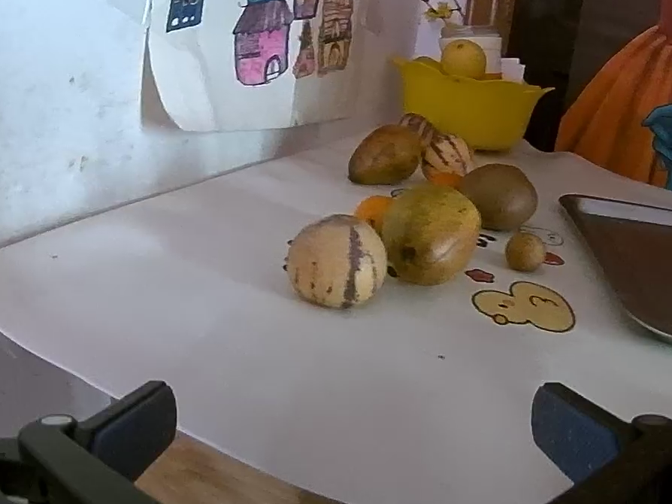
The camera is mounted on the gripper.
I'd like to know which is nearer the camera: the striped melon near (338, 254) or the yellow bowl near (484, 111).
The closer one is the striped melon.
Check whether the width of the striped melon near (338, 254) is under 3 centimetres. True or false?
false
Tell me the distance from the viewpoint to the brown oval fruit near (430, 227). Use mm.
About 286 millimetres.
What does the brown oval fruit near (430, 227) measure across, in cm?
I'd estimate 5.2 centimetres.
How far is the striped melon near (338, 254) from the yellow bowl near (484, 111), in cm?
46.8 centimetres
